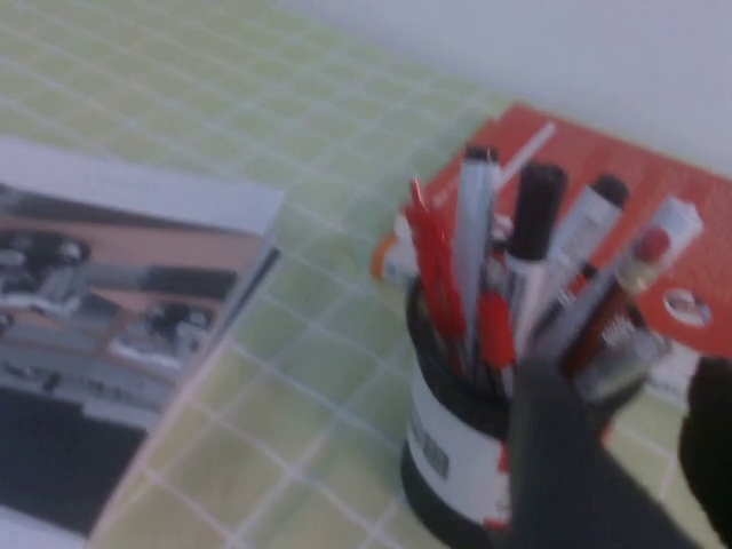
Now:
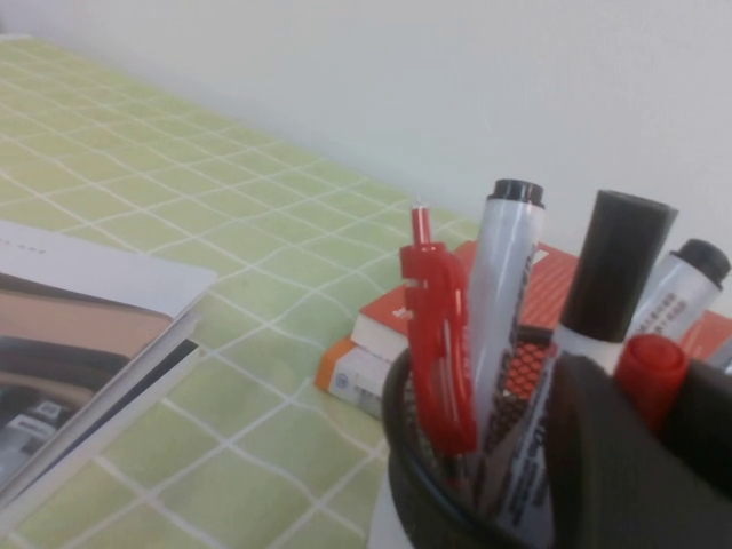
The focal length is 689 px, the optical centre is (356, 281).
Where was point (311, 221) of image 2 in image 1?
[353, 115]
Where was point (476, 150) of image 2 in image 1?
[495, 23]
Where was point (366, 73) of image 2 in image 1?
out of view
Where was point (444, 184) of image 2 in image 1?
[469, 56]
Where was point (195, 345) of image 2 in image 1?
[279, 251]
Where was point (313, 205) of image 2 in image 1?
[353, 96]
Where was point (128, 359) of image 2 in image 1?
[238, 273]
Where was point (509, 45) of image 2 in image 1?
out of view
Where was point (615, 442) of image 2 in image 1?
on the gripper
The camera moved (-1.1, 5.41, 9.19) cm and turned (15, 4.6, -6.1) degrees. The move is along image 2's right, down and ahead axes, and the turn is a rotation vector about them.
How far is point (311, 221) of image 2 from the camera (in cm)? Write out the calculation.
In image 1: (353, 115)
Lens distortion: small
With the camera's turn undone = (353, 115) rotated by (-15, -4.6, 6.1) degrees = (306, 296)
Disparity in y = 296 − 221 = 75 px
Pixels from centre = 296 − 281 = 15 px
Depth = (focal length × move down − pixels from centre × move ahead) ÷ disparity = (689 × 5.41 − 15 × 9.19) ÷ 75 = (3727.49 − 137.85) ÷ 75 = 3589.64 ÷ 75 = 47.9 cm
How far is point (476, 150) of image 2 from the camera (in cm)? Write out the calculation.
In image 1: (495, 23)
Lens distortion: small
With the camera's turn undone = (495, 23) rotated by (-15, -4.6, 6.1) degrees = (447, 228)
Disparity in y = 228 − 150 = 78 px
Pixels from centre = 228 − 281 = -53 px
Depth = (focal length × move down − pixels from centre × move ahead) ÷ disparity = (689 × 5.41 − (-53) × 9.19) ÷ 78 = (3727.49 − (-487.07)) ÷ 78 = 4214.56 ÷ 78 = 54.0 cm
